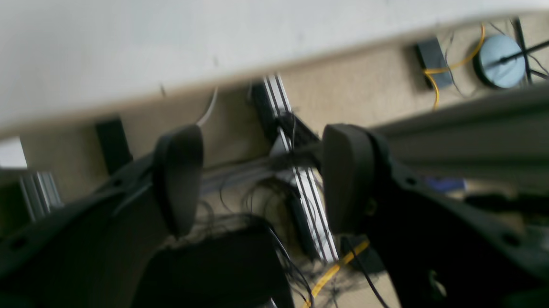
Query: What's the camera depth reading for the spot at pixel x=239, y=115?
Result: 77.0 cm
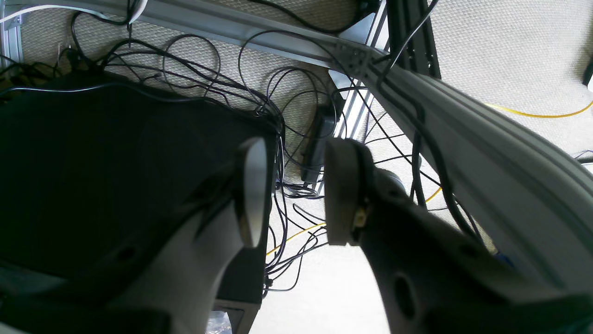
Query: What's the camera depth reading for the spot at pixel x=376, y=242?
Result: 8.9 cm
